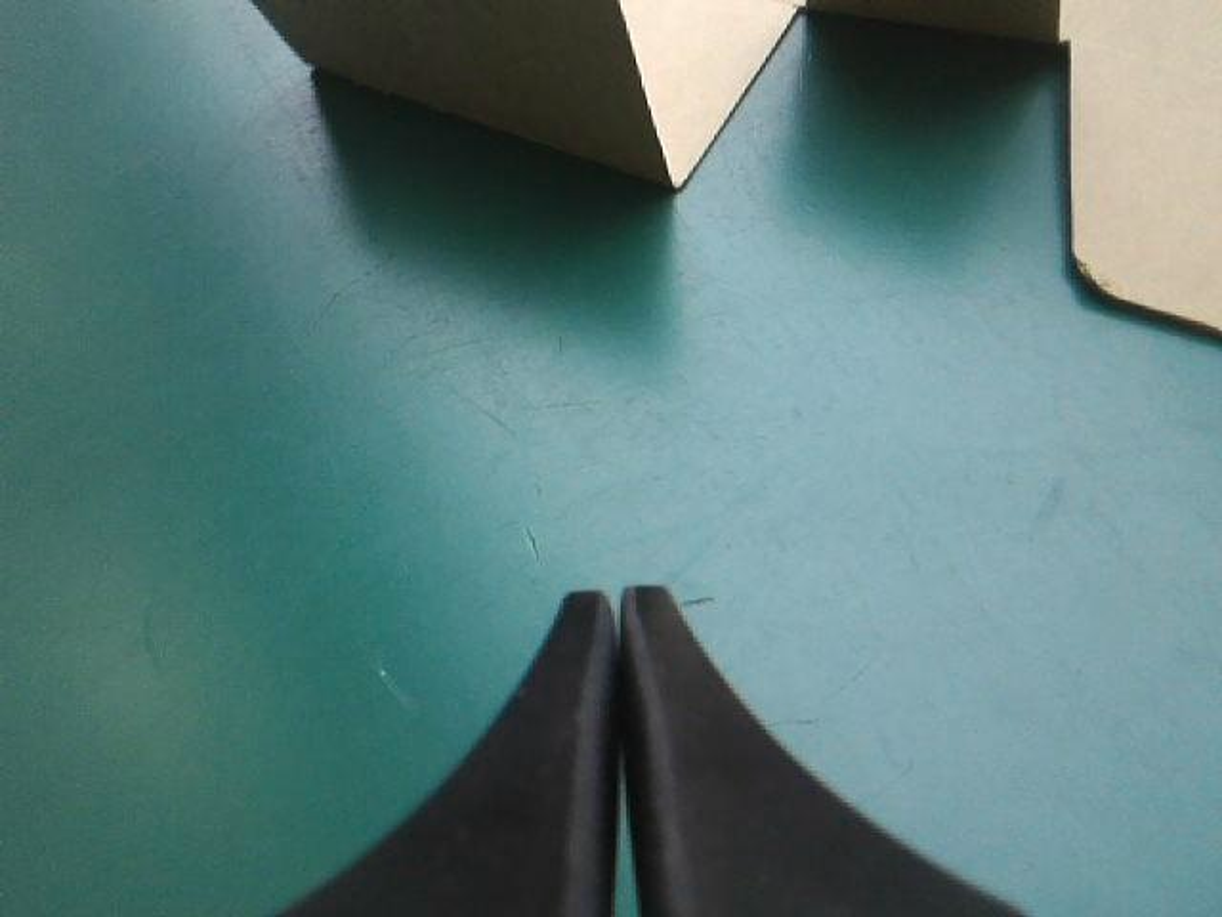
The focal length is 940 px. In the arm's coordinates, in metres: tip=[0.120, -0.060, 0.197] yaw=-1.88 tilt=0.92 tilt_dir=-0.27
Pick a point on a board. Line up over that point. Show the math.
Board: pixel (1146, 153)
Going straight down, the gripper lands at: (645, 827)
Error right in the image ≈ 0.181 m
Error up in the image ≈ 0.207 m
Image right, in the arm's axes = (cos(yaw), sin(yaw)) = (cos(-1.88), sin(-1.88)) = (-0.304, -0.953)
Image up, in the arm's axes = (-sin(yaw), cos(yaw)) = (0.953, -0.304)
Move = error right × image right + error up × image up = 0.181 × (-0.304, -0.953) + 0.207 × (0.953, -0.304) = (0.142, -0.235) m
Goal = tip + move = (0.120, -0.060) + (0.142, -0.235) = (0.262, -0.295) m
Length of the move = √(0.142² + (-0.235)²) = 0.275 m
Lined up already (within 0.02 m)? 0.275 ≥ 0.02, so no
